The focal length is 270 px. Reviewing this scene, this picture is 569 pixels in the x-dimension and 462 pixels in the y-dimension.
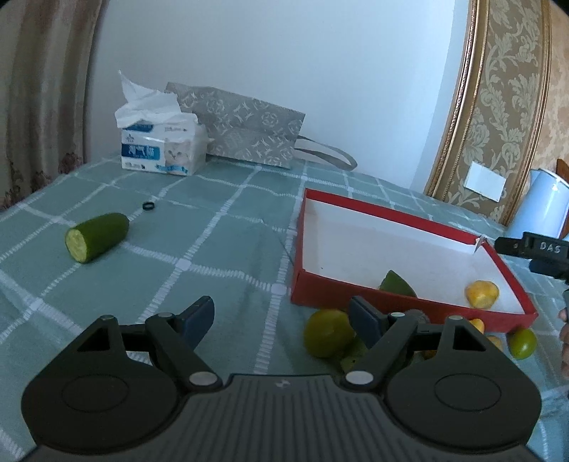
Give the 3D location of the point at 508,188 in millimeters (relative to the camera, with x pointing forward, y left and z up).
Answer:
(674, -792, 170)

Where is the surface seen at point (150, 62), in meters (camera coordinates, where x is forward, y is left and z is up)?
(0.684, 0.454, 0.600)

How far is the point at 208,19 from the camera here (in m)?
0.612

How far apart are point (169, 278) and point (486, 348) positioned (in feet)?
0.721

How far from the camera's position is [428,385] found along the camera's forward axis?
5.1cm

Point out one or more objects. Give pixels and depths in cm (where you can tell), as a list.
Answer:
- green checked worktop [199,245]: 25.7 cm
- tissue pack [162,144]: 36.8 cm
- grey gift bag [249,130]: 49.6 cm
- red box [402,217]: 36.7 cm
- green wedge [395,283]: 21.5 cm
- small black ring [148,205]

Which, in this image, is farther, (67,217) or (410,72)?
(410,72)

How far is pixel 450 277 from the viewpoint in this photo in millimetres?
303

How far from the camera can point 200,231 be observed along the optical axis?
278 millimetres

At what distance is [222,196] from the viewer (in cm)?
36.5

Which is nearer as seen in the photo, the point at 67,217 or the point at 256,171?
the point at 67,217

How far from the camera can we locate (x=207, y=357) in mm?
154

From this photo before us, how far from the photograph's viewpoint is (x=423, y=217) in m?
0.488

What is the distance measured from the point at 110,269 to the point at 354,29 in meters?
0.852

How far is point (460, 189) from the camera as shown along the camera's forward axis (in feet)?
2.324

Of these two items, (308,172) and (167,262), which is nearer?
(167,262)

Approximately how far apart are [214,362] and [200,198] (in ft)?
0.802

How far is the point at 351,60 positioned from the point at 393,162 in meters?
0.354
